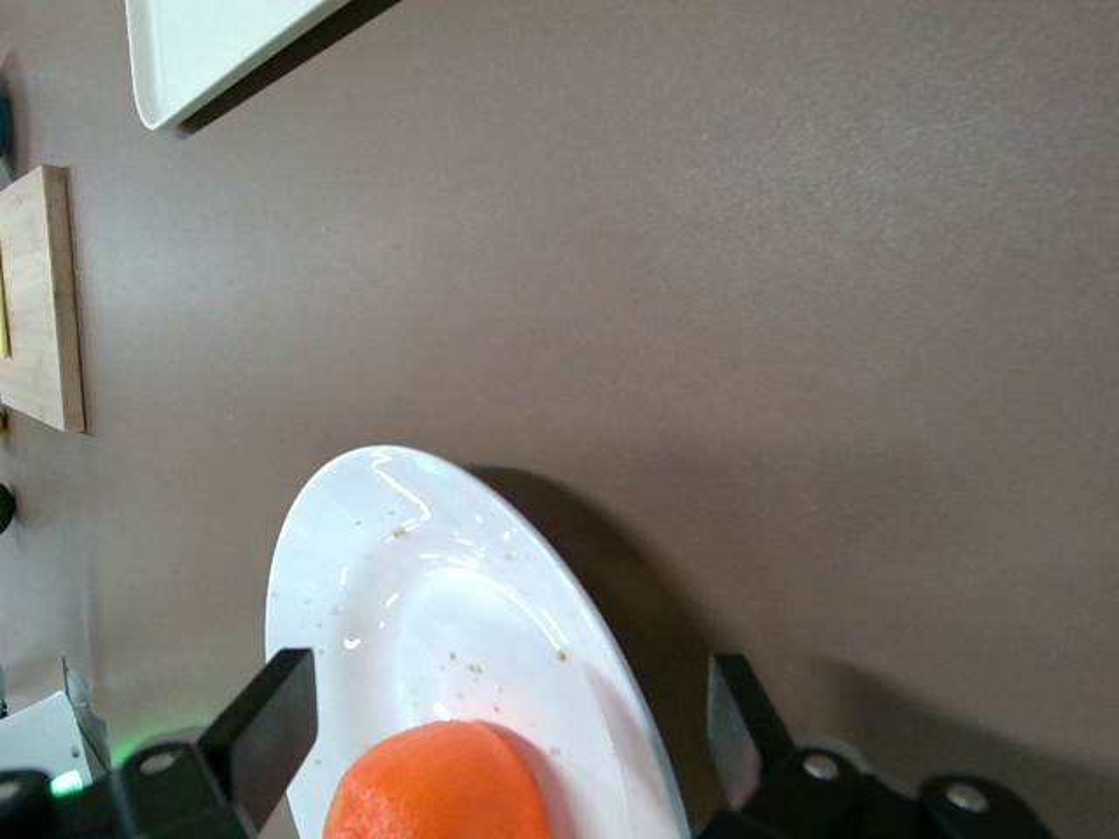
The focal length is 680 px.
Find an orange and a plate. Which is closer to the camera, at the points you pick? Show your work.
Orange: pixel (441, 778), depth ≈ 20.8 cm
Plate: pixel (437, 610), depth ≈ 25.6 cm
Compare the depths: 20.8 < 25.6
Answer: orange
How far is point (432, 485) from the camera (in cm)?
22.4
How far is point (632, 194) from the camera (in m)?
0.192
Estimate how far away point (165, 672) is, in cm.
52.7
